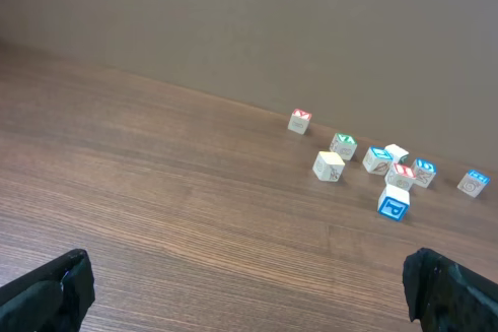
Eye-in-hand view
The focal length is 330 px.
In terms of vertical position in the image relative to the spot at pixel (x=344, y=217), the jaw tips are further down.
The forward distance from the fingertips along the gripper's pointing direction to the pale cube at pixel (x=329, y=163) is 32.9 cm.
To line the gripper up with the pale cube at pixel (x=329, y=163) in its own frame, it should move 10.1 cm right and 14.5 cm down.
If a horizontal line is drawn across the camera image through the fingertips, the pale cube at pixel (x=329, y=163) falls above it.
